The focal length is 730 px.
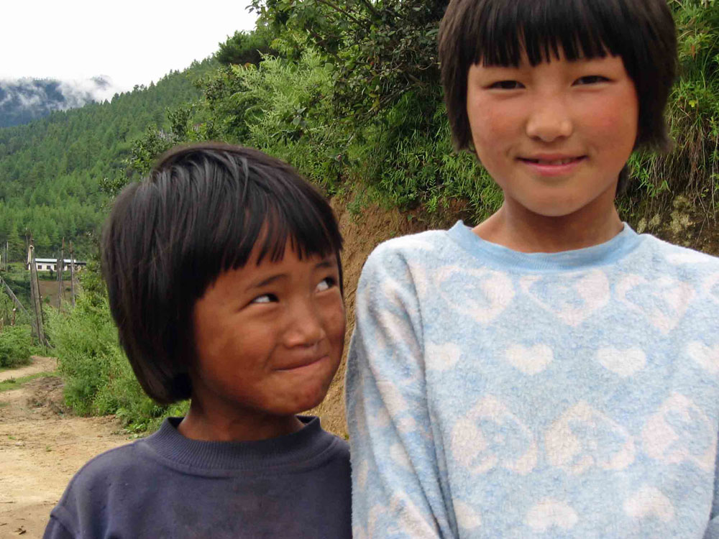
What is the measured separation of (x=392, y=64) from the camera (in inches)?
185

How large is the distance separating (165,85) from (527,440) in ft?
254

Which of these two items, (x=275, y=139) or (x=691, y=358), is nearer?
(x=691, y=358)

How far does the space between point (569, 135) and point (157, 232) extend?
746 millimetres

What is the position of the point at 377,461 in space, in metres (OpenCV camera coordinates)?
(0.03, 0.31, 1.20)

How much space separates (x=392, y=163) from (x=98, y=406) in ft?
30.6

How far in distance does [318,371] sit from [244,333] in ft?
0.51

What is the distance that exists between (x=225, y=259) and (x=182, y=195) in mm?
169

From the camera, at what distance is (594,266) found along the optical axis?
126 cm

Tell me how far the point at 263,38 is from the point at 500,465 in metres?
15.8

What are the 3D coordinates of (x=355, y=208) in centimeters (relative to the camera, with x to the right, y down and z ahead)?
(-3, -50, 595)

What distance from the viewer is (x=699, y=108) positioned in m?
3.13

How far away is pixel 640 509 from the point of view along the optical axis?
3.57 feet

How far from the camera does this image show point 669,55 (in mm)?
1266

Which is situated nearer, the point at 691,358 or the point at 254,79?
the point at 691,358

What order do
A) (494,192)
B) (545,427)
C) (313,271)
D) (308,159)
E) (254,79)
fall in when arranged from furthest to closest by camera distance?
(254,79) → (308,159) → (494,192) → (313,271) → (545,427)

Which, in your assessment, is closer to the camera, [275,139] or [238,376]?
[238,376]

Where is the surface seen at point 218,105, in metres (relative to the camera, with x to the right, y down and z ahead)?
(-2.30, -2.69, 12.05)

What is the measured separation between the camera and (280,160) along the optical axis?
150 centimetres

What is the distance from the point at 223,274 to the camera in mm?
1304

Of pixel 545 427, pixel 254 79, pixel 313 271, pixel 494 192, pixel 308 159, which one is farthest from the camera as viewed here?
pixel 254 79

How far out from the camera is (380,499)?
1.18 metres

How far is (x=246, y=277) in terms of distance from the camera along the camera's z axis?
1.29 meters
